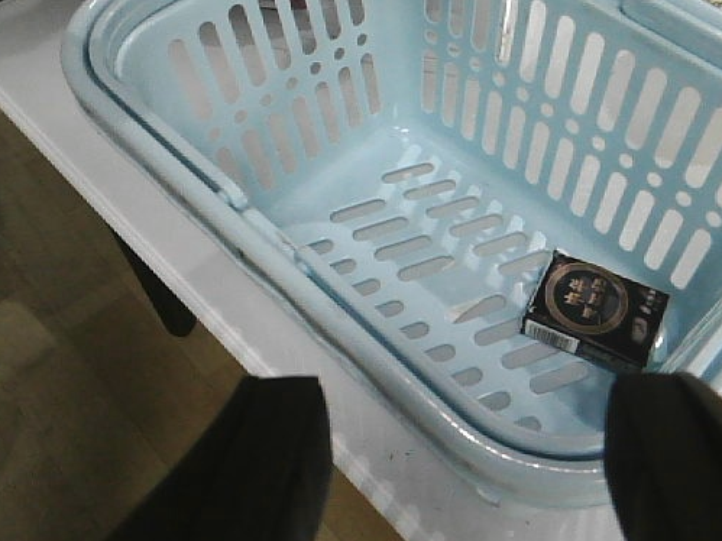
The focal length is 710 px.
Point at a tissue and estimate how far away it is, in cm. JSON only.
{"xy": [596, 310], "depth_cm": 40.9}
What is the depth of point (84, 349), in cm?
127.9
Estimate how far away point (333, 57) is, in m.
0.442
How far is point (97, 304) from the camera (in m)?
1.330
